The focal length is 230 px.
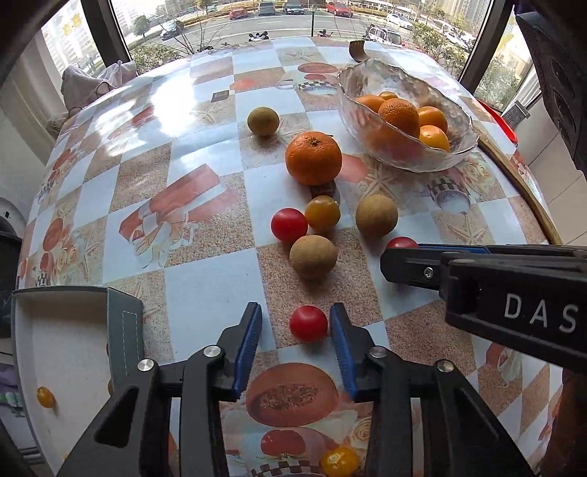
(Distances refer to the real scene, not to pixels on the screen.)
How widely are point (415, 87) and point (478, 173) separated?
110 millimetres

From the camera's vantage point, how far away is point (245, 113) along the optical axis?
188 millimetres

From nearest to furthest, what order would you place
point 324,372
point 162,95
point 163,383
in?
point 163,383 → point 324,372 → point 162,95

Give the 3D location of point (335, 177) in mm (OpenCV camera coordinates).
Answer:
(29, -54, 160)

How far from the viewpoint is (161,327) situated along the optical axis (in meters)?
0.122

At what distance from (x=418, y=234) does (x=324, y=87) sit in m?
0.193

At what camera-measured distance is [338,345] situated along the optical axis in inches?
3.77

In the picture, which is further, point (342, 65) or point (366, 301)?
point (342, 65)

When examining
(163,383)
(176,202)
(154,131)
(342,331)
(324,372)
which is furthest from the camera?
(154,131)

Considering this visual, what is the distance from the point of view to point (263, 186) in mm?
157

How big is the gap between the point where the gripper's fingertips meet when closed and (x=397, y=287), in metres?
0.066

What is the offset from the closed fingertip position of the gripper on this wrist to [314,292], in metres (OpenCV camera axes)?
(0.011, -0.010, 0.001)

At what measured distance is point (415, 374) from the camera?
6.7 cm

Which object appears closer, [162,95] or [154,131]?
[154,131]

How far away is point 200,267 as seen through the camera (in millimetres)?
136

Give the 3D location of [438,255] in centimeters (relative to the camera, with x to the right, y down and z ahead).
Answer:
(6.3, 0.2, 8.6)

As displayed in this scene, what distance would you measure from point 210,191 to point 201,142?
6.1cm

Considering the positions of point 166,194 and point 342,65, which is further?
point 342,65

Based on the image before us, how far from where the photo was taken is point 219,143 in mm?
174

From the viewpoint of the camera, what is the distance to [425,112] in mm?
151

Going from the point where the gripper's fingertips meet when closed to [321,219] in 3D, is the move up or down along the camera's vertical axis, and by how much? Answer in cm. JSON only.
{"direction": "up", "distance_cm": 5.3}

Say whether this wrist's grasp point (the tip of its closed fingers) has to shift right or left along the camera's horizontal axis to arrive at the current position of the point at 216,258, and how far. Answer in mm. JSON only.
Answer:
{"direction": "left", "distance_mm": 51}

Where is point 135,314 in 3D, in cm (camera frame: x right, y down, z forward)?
(-10.3, 4.1, 11.5)

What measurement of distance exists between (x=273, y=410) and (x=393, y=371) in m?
0.081

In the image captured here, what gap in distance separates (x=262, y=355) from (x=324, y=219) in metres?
0.087

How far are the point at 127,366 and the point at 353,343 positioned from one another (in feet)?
0.410

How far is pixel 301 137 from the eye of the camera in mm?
135
